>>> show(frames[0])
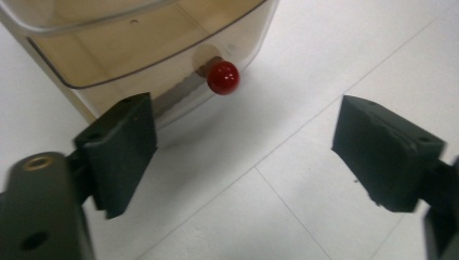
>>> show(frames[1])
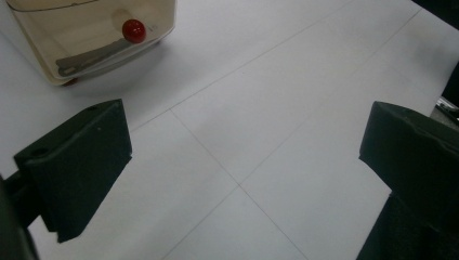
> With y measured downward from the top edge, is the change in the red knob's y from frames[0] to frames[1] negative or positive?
negative
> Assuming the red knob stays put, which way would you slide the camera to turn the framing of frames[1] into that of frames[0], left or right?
left
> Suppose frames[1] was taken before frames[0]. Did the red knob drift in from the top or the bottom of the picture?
the top
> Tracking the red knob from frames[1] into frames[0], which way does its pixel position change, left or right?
right
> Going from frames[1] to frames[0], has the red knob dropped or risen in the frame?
dropped
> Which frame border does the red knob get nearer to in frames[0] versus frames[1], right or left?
right
